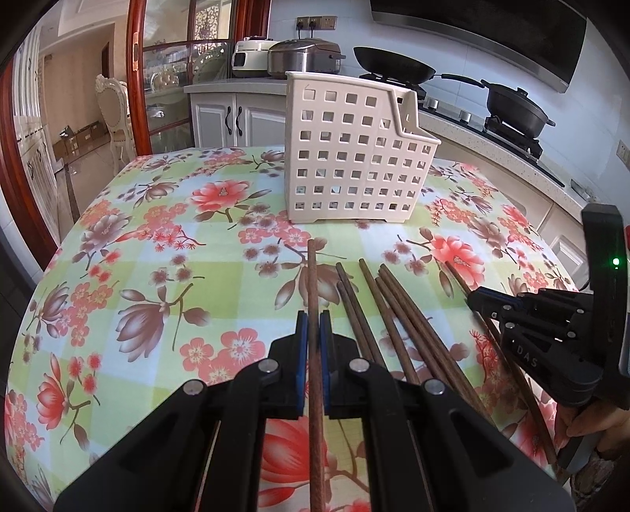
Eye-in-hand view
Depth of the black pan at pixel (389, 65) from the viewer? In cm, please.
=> 57.5 cm
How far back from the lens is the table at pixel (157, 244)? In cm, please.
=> 21.1 cm
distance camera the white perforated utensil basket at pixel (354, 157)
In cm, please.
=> 20.3 cm
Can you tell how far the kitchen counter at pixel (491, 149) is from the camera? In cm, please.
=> 41.4 cm
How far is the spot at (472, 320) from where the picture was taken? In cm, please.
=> 18.3 cm
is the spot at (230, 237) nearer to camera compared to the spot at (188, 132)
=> yes
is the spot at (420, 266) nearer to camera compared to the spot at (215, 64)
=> yes
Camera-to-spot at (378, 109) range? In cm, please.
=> 17.0 cm
